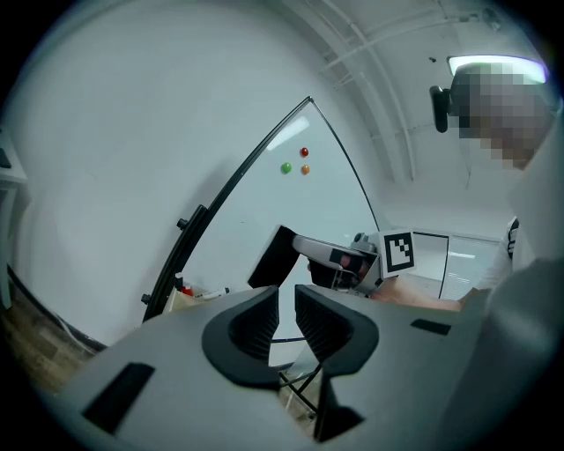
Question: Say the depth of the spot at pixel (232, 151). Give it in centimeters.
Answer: 28.4

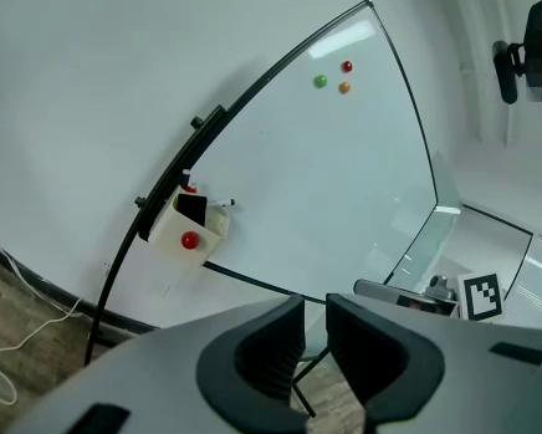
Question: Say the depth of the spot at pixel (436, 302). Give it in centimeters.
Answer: 15.5

